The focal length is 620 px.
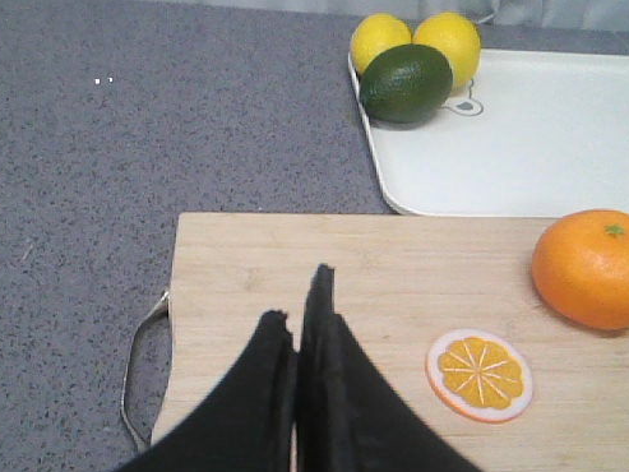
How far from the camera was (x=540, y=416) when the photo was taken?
13.16 inches

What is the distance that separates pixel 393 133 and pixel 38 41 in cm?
35.3

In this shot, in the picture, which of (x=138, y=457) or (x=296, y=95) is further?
(x=296, y=95)

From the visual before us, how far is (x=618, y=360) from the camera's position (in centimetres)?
36.8

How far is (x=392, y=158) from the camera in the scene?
0.511 meters

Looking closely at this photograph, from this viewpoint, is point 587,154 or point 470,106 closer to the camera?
point 587,154

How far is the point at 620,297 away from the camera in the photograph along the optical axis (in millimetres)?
352

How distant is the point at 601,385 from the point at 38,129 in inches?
17.18

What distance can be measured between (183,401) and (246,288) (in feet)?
0.267

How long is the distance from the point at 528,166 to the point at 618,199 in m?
0.072

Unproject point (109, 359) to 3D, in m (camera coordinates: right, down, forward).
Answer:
(-0.114, 0.068, 0.349)

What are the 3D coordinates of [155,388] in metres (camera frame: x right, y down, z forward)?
(-0.085, 0.082, 0.338)

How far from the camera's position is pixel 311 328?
0.123m

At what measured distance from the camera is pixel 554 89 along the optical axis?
0.626 metres

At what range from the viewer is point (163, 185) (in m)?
0.460

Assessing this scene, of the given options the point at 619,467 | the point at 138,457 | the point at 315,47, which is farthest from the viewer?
the point at 315,47

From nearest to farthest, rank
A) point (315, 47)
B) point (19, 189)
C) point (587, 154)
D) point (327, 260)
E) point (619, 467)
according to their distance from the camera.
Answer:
point (619, 467), point (327, 260), point (19, 189), point (587, 154), point (315, 47)

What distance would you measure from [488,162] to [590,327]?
0.606ft

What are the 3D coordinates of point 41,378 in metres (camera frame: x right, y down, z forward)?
(-0.145, 0.076, 0.337)

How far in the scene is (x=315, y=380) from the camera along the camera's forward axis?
0.103 metres

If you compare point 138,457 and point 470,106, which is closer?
point 138,457

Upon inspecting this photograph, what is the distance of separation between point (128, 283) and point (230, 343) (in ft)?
0.285

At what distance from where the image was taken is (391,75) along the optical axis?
0.513 m
